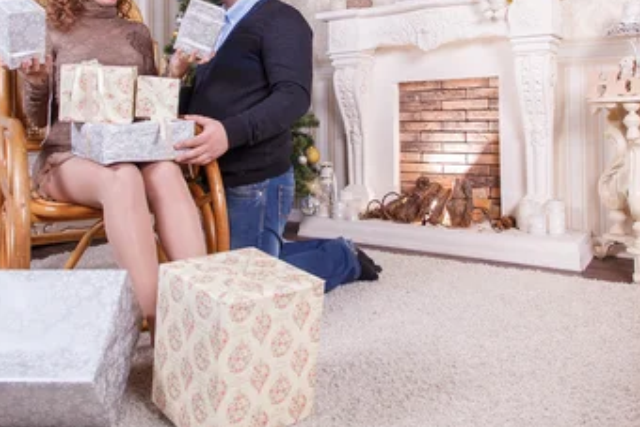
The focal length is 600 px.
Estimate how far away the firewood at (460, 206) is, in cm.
305.3
